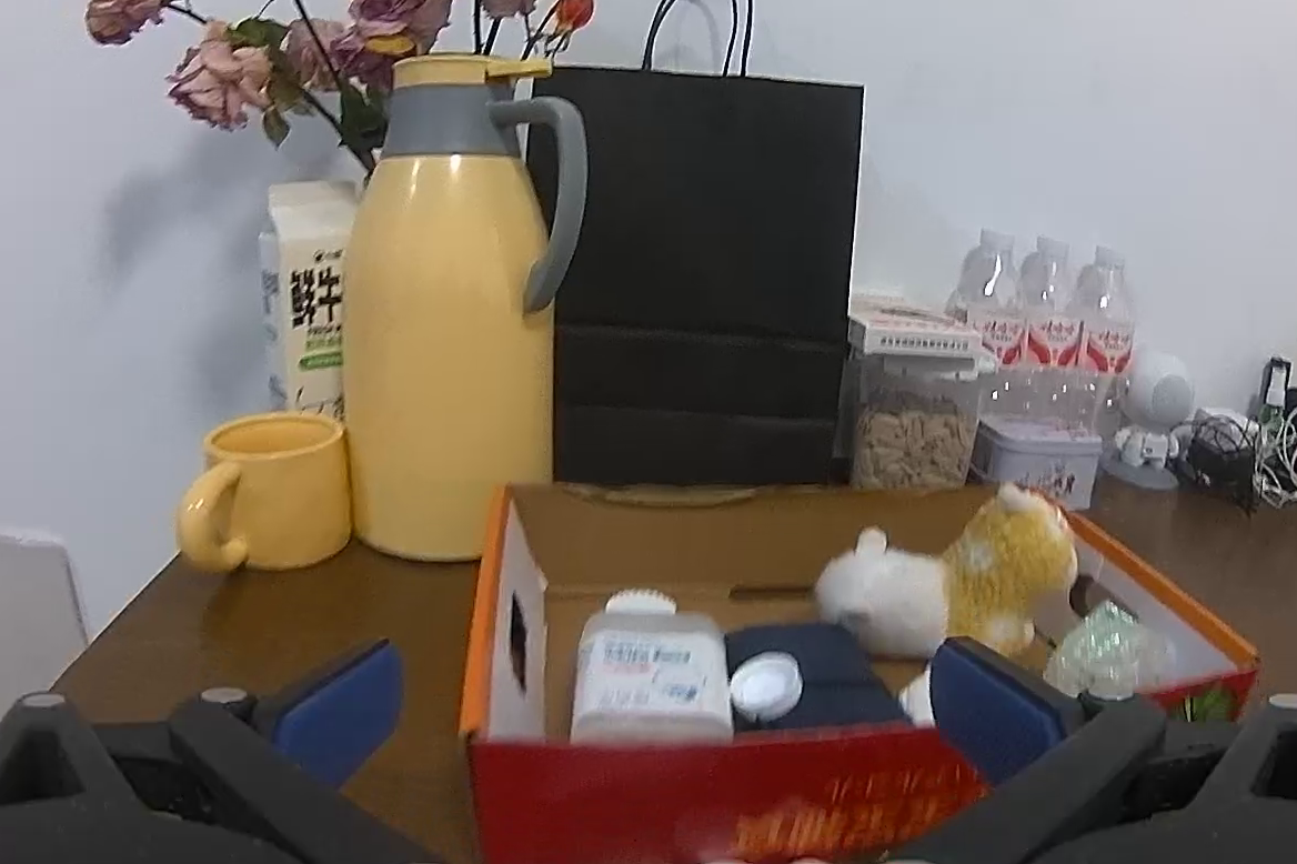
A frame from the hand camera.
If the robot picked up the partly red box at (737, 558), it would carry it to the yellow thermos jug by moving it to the left in the frame.
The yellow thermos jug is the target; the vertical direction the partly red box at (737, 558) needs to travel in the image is up.
